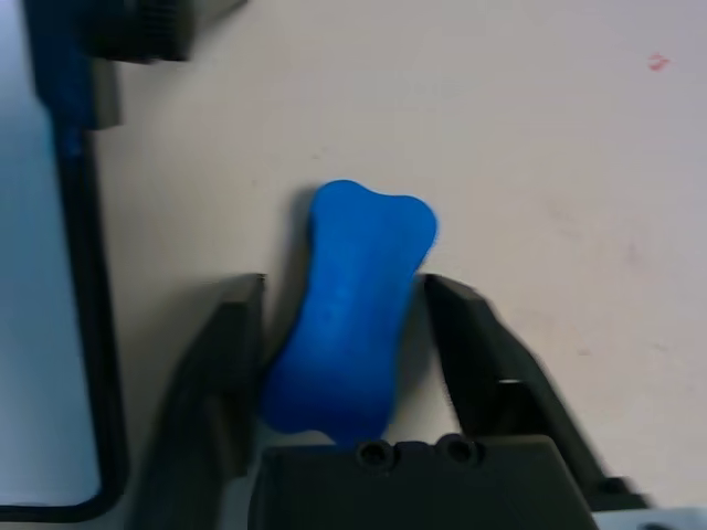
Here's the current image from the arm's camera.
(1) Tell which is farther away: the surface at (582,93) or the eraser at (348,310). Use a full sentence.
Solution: Looking at the surface at (582,93) and the eraser at (348,310), the one further back is the surface at (582,93).
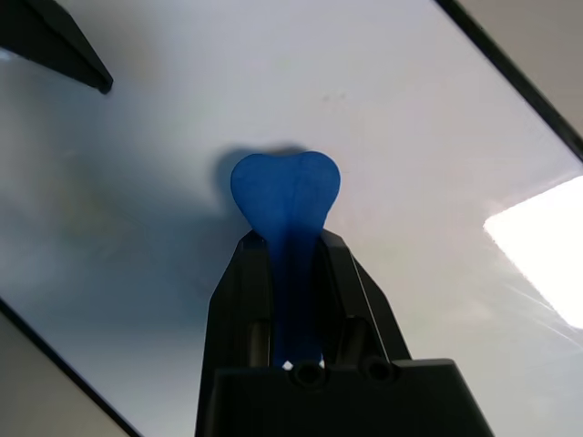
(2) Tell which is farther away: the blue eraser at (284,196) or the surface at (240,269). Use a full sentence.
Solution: Looking at the blue eraser at (284,196) and the surface at (240,269), the one further back is the blue eraser at (284,196).
